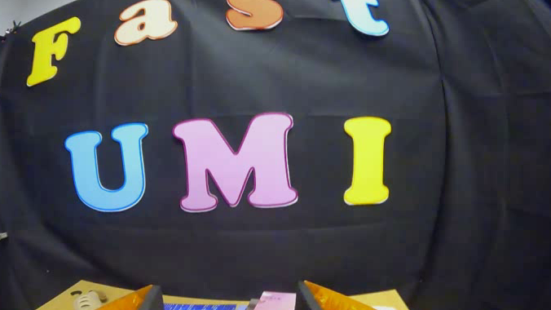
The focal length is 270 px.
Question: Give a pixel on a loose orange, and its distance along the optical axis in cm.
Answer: This image doesn't seem to have a loose orange in it.

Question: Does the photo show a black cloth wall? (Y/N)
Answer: Y

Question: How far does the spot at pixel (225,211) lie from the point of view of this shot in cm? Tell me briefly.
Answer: About 80.1 cm.

